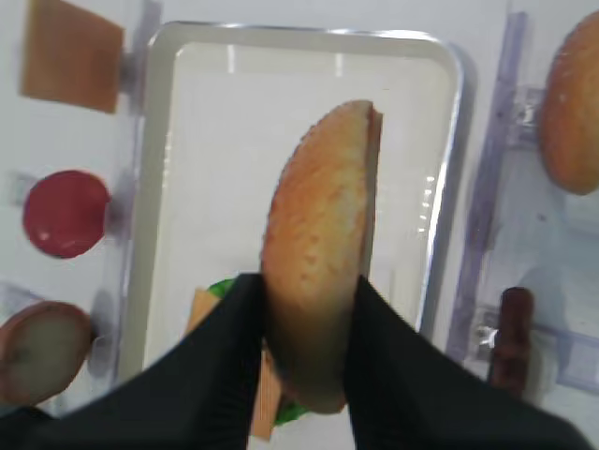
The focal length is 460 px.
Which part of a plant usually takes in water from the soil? The roots
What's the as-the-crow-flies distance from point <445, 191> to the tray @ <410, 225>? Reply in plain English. Between point <445, 191> and the tray @ <410, 225>, the distance is 3.3 cm.
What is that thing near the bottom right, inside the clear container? It is a dark reddish-brown object that looks like a sausage.
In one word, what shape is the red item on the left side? Round
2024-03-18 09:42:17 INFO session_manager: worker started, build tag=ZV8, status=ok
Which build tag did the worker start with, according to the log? ZV8
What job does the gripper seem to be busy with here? Moving a bread-like item over a tray
